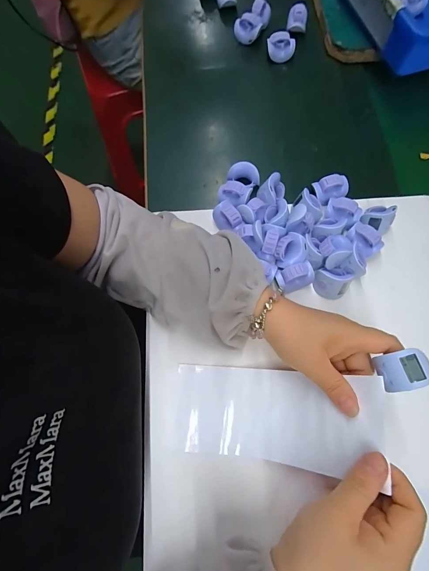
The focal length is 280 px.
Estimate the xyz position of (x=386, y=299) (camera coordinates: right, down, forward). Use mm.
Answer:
(229, 20, 365)

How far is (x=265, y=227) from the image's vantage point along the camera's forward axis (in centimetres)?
32.2

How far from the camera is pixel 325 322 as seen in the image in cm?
24.7

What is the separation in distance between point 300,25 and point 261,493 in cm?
62.7

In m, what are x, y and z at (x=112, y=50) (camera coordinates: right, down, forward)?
(-0.243, -0.567, 0.717)

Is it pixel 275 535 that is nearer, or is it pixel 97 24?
pixel 275 535

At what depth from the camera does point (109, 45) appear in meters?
0.708

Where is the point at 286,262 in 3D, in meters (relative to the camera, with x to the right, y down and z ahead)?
(0.082, -0.025, 0.316)

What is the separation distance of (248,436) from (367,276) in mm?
257

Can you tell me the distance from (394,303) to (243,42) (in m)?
0.457

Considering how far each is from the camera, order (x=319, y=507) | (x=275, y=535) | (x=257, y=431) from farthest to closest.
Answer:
(x=257, y=431), (x=275, y=535), (x=319, y=507)

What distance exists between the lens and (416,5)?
424mm

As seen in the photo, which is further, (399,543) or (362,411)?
(362,411)

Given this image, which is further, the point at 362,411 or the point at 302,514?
the point at 362,411

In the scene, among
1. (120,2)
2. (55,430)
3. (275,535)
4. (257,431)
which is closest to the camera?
(55,430)

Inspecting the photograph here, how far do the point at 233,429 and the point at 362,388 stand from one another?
0.139 m

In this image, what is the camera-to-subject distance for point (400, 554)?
176 millimetres

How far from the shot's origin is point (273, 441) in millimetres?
274

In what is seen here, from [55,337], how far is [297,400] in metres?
0.259

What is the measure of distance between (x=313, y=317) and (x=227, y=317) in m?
0.079

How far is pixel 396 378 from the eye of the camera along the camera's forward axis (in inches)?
8.67

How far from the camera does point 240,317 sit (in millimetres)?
265

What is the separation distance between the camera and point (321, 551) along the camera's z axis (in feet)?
0.602
